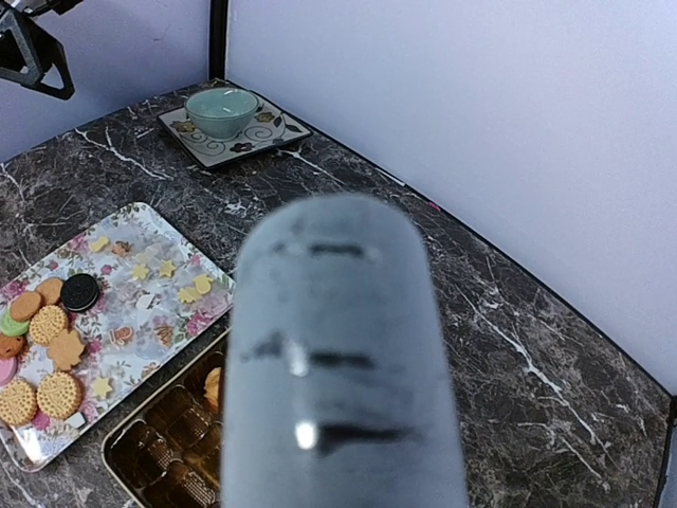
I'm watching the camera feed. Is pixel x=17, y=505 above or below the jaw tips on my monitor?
Below
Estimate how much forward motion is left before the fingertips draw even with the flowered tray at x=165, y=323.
21.5 cm
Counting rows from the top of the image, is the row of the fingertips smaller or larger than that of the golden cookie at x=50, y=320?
Larger
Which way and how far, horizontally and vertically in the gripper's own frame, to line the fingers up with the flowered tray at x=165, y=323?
Left by 16.8 cm, down by 12.3 cm
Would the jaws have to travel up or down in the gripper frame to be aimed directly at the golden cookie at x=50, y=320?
Down
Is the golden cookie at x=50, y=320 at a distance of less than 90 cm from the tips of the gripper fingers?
Yep
